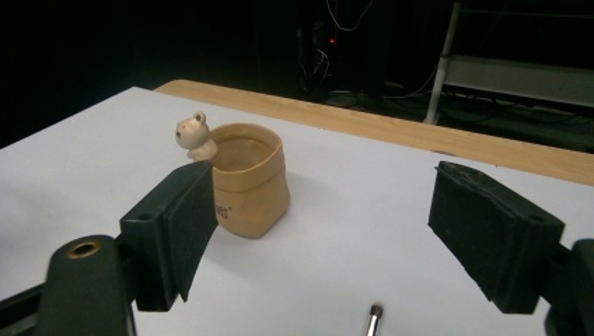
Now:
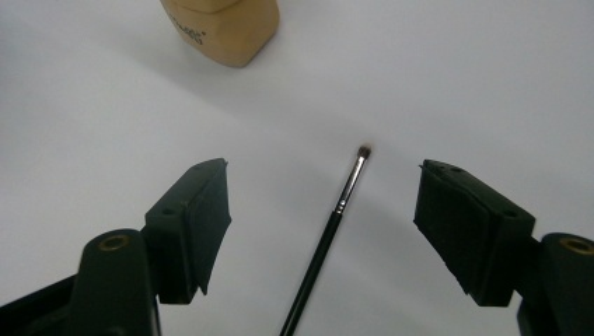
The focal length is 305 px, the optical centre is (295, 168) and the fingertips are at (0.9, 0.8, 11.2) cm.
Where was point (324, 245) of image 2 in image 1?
out of view
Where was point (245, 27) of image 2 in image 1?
[264, 204]
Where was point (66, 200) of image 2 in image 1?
out of view
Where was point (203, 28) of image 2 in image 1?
[230, 204]
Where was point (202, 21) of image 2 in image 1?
[230, 199]
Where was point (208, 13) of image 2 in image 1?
[236, 192]
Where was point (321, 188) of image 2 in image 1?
out of view
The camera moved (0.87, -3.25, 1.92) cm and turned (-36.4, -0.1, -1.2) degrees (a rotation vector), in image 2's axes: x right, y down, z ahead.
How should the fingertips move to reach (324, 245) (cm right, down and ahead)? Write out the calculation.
In image 1: out of view, so can't triangulate
Estimated depth: about 19.3 cm
Right of the camera = (x - centre x) * depth / focal length = (324 - 295) * 19.3 / 305 = 1.8 cm
Down from the camera = (y - centre y) * depth / focal length = (245 - 168) * 19.3 / 305 = 4.9 cm
Offset = (right, down, depth) - fingertips = (1.8, 4.9, 19.3) - (0.9, 0.8, 11.2) = (0.9, 4.1, 8.1) cm
Would the fingertips close on that exact spot? no
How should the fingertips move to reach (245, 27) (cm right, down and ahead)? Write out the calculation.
In image 1: (264, 204)
Lens distortion: small
Corrected for the turn = (264, 204) rotated by (36.4, 0.1, 1.2) degrees = (262, -7)
Parallax in y = -7 - 27 = -34 px
Pixels from centre = -7 - 168 = -175 px
Depth = (focal length * move down - pixels from centre * move ahead) / parallax = (305 * (-3.25) - (-175) * 1.92) / (-34) = (-991.25 - (-336)) / (-34) = -655.25 / (-34) = 19.3 cm
Right of the camera = (x - centre x) * depth / focal length = (245 - 295) * 19.3 / 305 = -3.2 cm
Down from the camera = (y - centre y) * depth / focal length = (27 - 168) * 19.3 / 305 = -8.9 cm
Offset = (right, down, depth) - fingertips = (-3.2, -8.9, 19.3) - (0.9, 0.8, 11.2) = (-4.1, -9.7, 8.1) cm
Would the fingertips close on that exact spot? no
